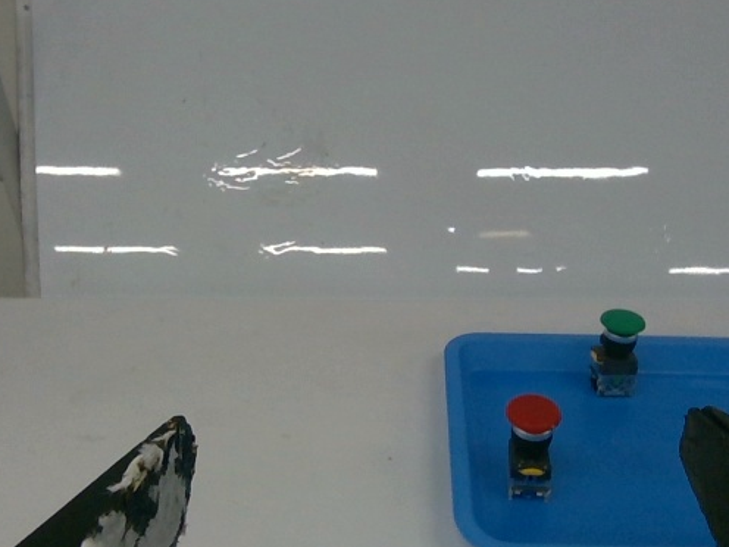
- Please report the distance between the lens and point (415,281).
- approximately 73.4 cm
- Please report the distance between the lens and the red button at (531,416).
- approximately 40.1 cm
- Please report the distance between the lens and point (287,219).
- approximately 74.0 cm
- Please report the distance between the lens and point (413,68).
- approximately 71.5 cm
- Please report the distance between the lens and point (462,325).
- approximately 66.0 cm
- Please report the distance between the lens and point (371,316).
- approximately 68.6 cm
